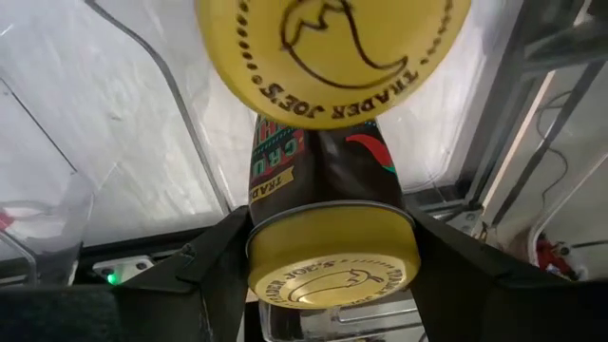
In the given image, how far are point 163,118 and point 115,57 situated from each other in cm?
4.3

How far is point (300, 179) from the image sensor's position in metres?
0.082

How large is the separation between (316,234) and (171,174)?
18.7 cm

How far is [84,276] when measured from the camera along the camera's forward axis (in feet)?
0.888

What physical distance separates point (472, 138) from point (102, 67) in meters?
0.254

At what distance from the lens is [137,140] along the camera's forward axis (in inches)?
8.03

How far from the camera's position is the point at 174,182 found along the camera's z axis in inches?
9.32

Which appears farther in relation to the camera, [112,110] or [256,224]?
[112,110]

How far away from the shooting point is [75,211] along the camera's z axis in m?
0.247

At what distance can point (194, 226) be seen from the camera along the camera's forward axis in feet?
0.916

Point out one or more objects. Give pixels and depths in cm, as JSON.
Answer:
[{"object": "small yellow-lidded spice jar", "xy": [332, 256], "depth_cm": 7.3}]

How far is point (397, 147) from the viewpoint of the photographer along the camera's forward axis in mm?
237

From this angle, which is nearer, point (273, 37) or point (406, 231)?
point (273, 37)

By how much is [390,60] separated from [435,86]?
160 millimetres

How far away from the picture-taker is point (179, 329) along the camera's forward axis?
0.051 m

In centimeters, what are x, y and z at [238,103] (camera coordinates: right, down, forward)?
(-4.0, -4.2, 19.4)

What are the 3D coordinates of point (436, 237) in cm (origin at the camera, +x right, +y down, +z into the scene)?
(3.5, 1.7, 7.9)

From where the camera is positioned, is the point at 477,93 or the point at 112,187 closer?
the point at 477,93
